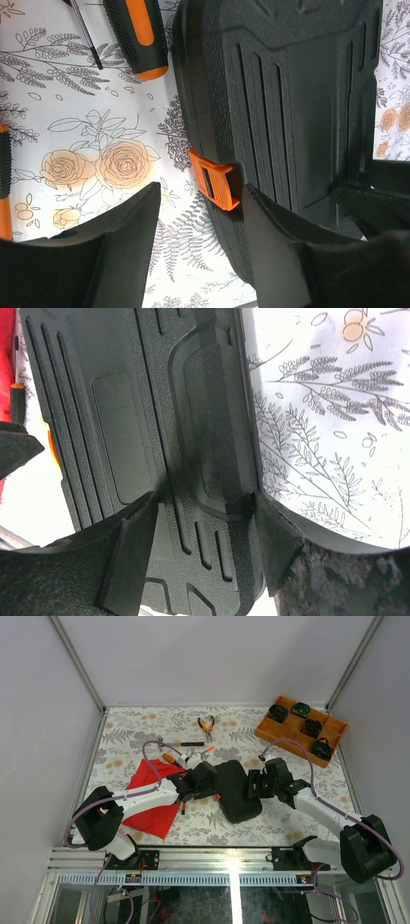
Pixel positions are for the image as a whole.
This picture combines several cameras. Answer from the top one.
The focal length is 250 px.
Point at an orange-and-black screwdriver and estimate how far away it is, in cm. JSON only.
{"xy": [138, 29], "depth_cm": 14.2}
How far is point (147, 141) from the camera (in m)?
0.191
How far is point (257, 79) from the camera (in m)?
0.140
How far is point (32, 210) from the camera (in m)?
0.172
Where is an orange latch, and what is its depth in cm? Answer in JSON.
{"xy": [214, 186], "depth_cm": 16.5}
